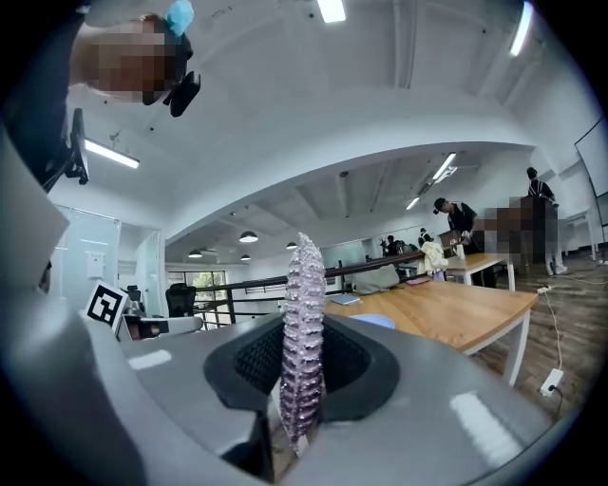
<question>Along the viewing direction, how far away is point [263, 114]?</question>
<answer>The depth is 1.96 metres.</answer>
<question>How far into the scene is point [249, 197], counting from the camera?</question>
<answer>Looks like 1.88 metres.</answer>
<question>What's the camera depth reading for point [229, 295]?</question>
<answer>1.81 metres from the camera.</answer>
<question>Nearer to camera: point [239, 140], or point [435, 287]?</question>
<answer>Pretty sure it's point [435, 287].</answer>
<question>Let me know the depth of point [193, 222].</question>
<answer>It's 2.18 metres away.</answer>
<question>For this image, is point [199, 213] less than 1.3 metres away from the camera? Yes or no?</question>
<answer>No</answer>
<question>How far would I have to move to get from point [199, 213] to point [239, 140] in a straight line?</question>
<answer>Approximately 1.50 metres.</answer>
